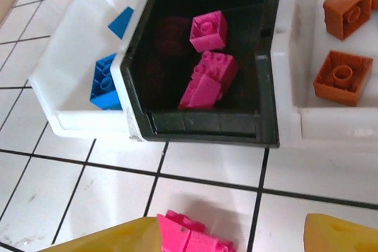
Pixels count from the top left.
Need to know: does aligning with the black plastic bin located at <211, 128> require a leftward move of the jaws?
Yes
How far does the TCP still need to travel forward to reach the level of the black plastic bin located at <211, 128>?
4.8in
